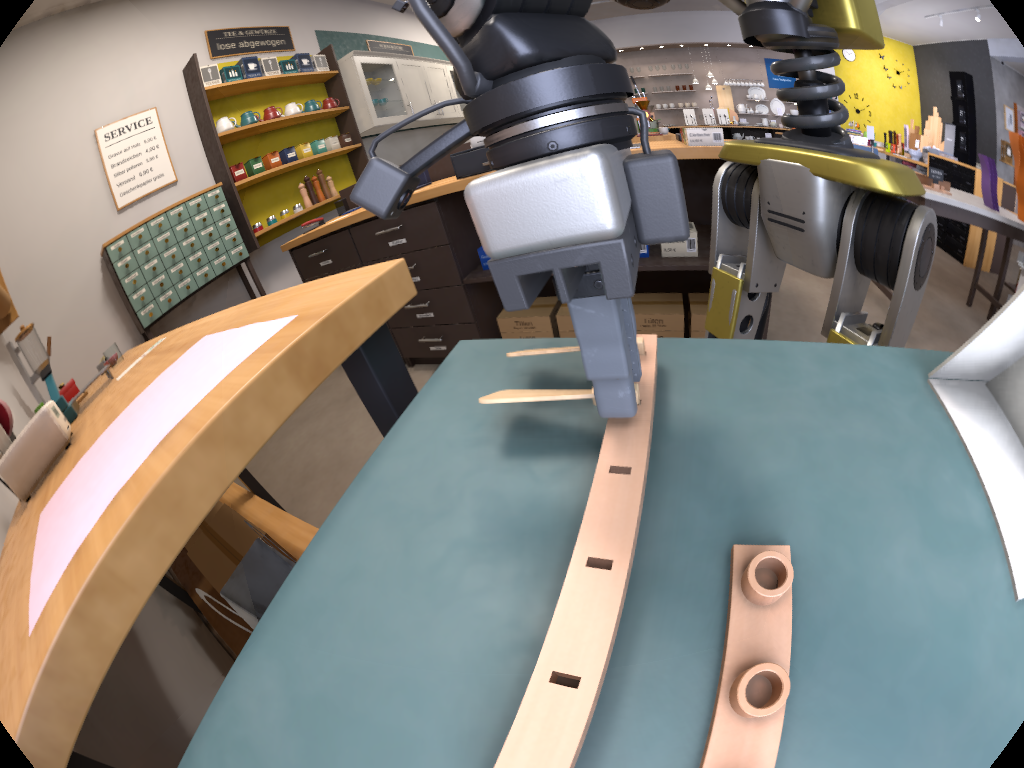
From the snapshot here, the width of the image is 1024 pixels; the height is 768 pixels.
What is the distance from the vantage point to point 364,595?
0.169 metres

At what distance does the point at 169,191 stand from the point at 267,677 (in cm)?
259.1

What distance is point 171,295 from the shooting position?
134.0cm

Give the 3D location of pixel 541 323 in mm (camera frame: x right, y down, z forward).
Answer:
(132, -271, 1637)

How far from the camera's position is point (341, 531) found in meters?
0.209

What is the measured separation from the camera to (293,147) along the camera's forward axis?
1.935 meters

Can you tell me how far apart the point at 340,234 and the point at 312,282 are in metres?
1.475

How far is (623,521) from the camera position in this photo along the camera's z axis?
5.82 inches

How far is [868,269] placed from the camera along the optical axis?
26.7 centimetres

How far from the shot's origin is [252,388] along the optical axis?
0.191m

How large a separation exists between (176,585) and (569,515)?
55.11 inches

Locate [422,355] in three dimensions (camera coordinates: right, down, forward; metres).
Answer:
(-0.472, -0.150, 1.906)

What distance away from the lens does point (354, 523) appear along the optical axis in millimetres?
213

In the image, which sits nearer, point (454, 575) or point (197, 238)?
point (454, 575)

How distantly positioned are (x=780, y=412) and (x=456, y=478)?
0.710ft

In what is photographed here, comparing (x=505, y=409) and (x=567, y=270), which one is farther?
(x=505, y=409)

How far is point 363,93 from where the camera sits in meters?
2.218

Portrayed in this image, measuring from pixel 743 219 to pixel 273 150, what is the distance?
2.936 metres

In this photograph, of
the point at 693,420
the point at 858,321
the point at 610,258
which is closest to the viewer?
the point at 610,258

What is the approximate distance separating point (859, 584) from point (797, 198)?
404 millimetres

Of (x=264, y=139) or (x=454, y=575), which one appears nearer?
(x=454, y=575)

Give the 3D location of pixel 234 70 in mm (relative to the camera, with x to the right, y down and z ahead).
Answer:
(-1839, -2078, 1298)

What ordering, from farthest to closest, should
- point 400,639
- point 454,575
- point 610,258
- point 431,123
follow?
point 431,123
point 454,575
point 400,639
point 610,258
